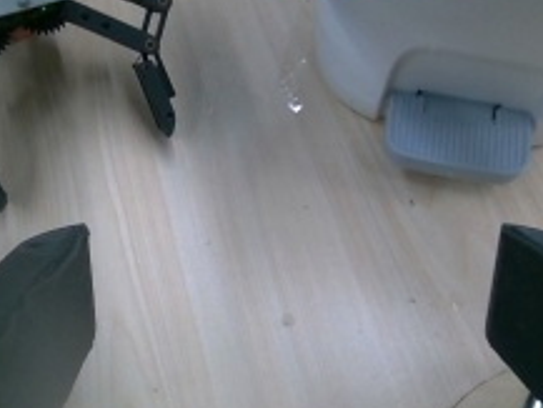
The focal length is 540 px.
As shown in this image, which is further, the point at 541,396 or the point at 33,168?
the point at 33,168

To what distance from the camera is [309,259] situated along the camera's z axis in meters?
0.271

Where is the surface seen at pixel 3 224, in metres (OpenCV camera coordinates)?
(-0.142, 0.011, 0.280)

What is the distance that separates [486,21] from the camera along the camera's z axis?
0.219 metres

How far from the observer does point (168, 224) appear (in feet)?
0.917

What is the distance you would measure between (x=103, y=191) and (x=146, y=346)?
0.088m

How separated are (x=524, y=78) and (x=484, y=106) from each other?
30mm

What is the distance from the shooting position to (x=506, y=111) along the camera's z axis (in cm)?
27.4

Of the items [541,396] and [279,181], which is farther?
[279,181]

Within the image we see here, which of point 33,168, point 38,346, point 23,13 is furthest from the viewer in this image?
point 33,168

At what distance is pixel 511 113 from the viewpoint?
0.273 meters

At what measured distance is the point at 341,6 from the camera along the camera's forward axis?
24.8cm

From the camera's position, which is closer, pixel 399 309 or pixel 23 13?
pixel 23 13

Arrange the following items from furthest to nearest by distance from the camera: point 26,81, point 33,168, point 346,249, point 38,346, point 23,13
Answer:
point 26,81 > point 33,168 > point 346,249 > point 23,13 > point 38,346

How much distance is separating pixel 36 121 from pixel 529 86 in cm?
25.7

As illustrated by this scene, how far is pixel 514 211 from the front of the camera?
0.282 meters

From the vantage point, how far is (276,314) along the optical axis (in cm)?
25.9

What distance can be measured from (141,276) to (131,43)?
11.6cm

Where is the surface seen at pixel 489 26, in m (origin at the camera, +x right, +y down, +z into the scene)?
(0.085, -0.070, 0.220)

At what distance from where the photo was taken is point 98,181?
0.953 ft

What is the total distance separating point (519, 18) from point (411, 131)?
2.80 inches

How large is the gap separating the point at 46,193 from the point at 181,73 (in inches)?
4.11

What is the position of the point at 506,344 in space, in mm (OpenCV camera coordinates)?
(41, 25, 97)
